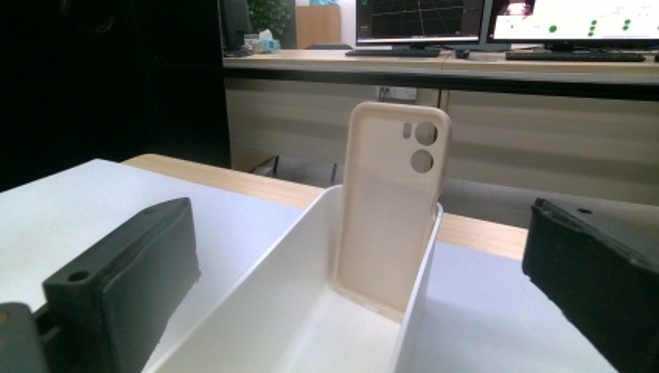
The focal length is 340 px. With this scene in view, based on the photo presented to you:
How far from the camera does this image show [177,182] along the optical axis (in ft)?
1.750

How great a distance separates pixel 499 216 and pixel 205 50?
1.455m

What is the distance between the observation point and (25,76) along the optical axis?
1185mm

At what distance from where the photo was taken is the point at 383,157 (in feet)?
0.888

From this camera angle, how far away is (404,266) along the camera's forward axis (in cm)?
27.5

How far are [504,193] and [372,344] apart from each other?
1.437m

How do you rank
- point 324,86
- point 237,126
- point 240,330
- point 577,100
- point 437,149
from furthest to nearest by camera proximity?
1. point 237,126
2. point 324,86
3. point 577,100
4. point 437,149
5. point 240,330

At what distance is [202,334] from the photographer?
0.544 ft

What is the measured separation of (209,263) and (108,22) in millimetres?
1513

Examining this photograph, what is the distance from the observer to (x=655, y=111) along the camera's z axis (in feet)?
3.637

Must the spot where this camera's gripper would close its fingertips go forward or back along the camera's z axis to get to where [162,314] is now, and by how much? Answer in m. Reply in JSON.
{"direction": "back", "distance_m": 0.038}

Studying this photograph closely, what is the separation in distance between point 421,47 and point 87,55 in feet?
4.775

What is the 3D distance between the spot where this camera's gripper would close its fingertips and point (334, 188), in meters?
0.181

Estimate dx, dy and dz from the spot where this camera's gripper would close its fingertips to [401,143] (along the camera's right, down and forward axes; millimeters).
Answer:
(48, -39, 149)

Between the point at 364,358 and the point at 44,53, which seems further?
the point at 44,53

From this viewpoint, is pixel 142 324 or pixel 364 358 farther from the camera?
pixel 364 358

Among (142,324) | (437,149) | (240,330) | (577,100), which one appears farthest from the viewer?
(577,100)

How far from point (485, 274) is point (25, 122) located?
1.558 meters

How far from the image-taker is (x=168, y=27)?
1360 mm

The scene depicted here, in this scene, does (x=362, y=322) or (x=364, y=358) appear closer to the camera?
(x=364, y=358)

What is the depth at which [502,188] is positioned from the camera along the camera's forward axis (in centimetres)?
148.3

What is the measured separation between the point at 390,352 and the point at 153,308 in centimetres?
22.5

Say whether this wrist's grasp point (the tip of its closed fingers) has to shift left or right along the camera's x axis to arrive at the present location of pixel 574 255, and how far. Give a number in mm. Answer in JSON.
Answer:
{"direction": "right", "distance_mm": 46}

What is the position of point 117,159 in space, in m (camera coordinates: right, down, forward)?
(-0.963, -0.119, 1.528)

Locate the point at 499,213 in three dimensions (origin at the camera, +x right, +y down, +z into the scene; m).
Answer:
(0.779, 0.129, 1.535)

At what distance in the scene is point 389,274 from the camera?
28.3 cm

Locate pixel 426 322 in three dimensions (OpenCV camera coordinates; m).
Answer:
(0.081, 0.114, 0.279)
